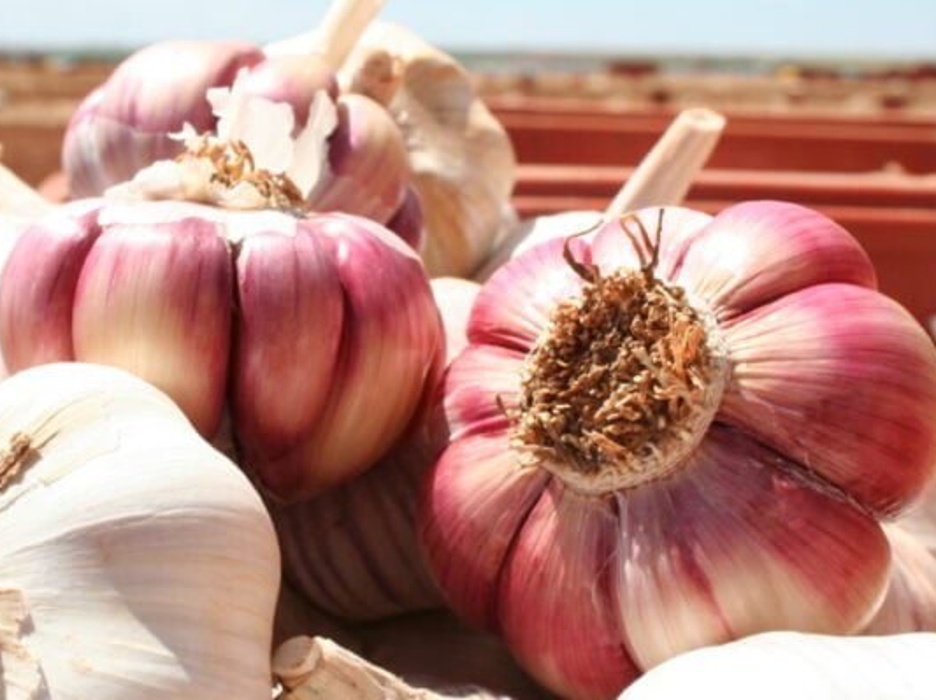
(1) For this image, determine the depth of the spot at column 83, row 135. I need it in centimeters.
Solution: 30.9 centimeters
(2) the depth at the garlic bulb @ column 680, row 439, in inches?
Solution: 9.1 inches
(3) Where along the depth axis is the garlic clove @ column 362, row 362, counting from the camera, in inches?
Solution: 9.9 inches
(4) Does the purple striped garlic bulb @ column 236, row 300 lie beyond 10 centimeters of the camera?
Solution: Yes
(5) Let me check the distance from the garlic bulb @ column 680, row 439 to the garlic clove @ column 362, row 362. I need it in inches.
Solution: 1.6 inches
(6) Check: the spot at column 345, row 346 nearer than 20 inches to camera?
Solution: Yes
